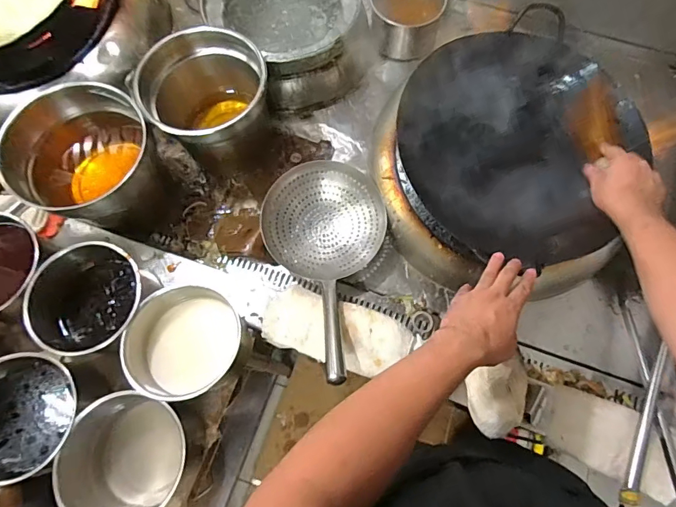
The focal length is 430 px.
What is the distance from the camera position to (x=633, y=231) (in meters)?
0.502

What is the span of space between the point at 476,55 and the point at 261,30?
0.480 m

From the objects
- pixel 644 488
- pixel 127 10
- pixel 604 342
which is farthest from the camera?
pixel 127 10

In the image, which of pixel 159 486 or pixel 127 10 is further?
pixel 127 10

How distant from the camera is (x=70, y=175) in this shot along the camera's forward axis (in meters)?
0.796

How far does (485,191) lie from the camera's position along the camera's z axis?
72.9 centimetres

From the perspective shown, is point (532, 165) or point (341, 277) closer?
point (532, 165)

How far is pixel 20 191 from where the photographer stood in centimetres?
73.3

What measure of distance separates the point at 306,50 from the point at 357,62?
5.44 inches

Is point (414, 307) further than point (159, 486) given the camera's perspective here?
Yes

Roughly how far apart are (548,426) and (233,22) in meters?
0.947

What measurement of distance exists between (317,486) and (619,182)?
21.14 inches

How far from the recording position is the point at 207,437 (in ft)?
2.341

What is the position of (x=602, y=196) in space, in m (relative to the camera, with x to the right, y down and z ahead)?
(0.372, -0.080, 0.577)

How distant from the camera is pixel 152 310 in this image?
0.690 metres

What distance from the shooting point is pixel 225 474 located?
1.173 metres

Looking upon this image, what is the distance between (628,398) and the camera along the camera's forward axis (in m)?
0.743

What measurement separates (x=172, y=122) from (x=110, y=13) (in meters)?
0.310

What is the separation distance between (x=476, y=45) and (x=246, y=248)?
52.9 centimetres

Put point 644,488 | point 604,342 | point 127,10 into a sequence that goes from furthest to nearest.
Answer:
point 127,10 > point 604,342 > point 644,488

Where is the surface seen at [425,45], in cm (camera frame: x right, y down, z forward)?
(19.4, -46.1, 91.5)

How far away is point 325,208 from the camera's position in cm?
86.7

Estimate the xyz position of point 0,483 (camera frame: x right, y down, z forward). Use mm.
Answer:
(-438, 298, 604)
